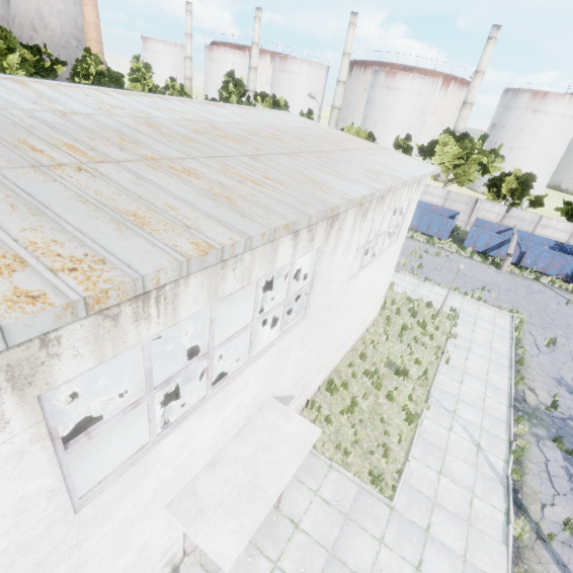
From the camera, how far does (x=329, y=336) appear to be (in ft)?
35.7

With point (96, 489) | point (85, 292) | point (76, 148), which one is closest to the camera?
point (85, 292)

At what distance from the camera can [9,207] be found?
11.0 feet

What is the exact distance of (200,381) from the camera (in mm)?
12234

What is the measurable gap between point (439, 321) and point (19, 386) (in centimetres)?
1859

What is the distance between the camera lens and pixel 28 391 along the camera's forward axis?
298 cm

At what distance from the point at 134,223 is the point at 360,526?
9.64 metres

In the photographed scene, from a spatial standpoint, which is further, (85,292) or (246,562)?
(246,562)

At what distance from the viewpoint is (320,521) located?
8844 mm

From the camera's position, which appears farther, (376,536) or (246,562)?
(376,536)

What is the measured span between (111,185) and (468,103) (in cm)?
6961

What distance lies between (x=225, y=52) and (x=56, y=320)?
96.1 meters

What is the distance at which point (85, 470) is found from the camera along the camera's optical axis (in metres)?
9.13

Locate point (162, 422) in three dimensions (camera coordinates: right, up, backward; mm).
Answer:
(-3922, -4318, -10615)

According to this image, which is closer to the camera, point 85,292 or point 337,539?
point 85,292

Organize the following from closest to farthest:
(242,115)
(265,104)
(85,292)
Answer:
1. (85,292)
2. (242,115)
3. (265,104)

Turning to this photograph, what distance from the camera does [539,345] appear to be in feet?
57.8

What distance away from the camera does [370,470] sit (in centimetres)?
999

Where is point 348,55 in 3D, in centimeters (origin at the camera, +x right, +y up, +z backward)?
(1241, 4583, -6250)

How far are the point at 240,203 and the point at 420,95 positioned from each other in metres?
70.8

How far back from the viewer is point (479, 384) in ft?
47.0

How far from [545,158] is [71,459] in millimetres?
70771

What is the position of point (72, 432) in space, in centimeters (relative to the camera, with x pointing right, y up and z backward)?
(-629, -430, -996)
